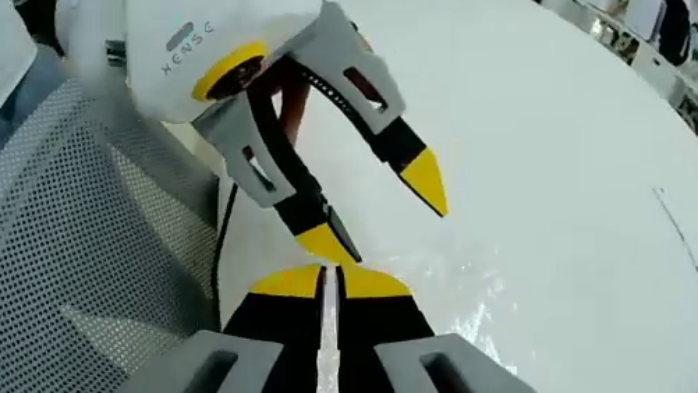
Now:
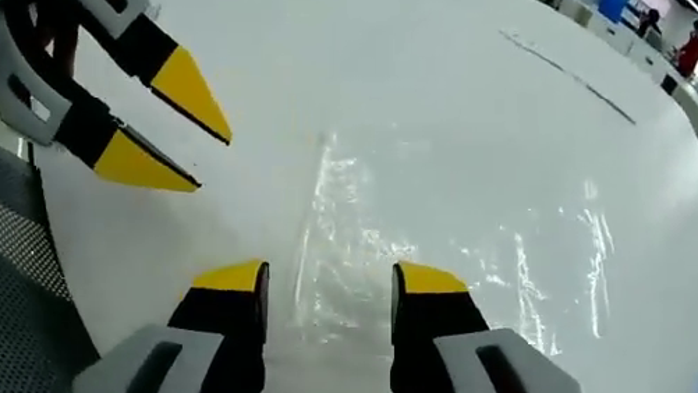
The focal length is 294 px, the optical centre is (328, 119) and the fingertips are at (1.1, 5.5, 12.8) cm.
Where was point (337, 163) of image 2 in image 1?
[483, 275]
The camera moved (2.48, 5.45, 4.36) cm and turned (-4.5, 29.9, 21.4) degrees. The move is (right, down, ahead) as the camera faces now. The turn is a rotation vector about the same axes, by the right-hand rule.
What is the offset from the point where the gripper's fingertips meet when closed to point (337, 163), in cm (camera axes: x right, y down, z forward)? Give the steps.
Same point in image 1: (483, 275)
Lens distortion: too large to triangulate
Depth by eye: about 19.1 cm
Right of the camera = (x - centre x) * depth / focal length = (337 - 328) * 19.1 / 294 = 0.6 cm
Down from the camera = (y - centre y) * depth / focal length = (163 - 119) * 19.1 / 294 = 2.9 cm
Offset = (right, down, depth) - fingertips = (0.6, 2.9, 19.1) - (1.1, 5.5, 12.8) = (-0.5, -2.6, 6.3) cm
Between the fingers? no
